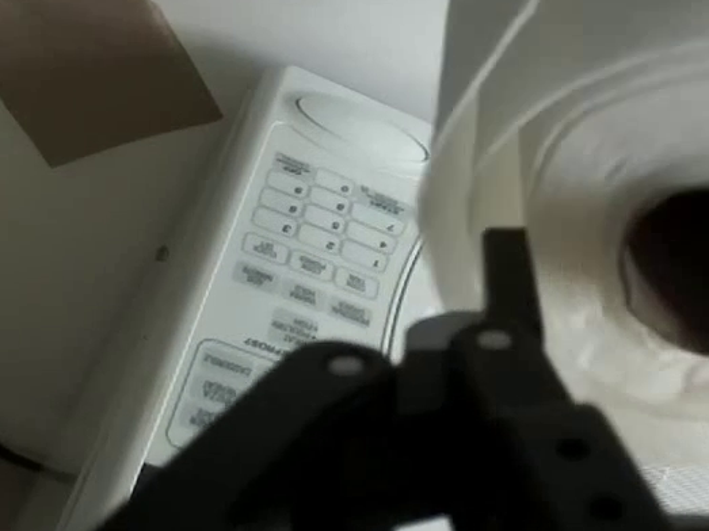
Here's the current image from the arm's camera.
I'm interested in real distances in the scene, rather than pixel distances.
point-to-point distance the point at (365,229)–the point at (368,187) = 2.6cm
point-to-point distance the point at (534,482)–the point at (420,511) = 3.4cm
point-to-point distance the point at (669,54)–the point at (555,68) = 1.8cm
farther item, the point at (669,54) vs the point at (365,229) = the point at (365,229)
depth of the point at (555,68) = 15.5cm
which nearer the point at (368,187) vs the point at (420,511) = the point at (420,511)
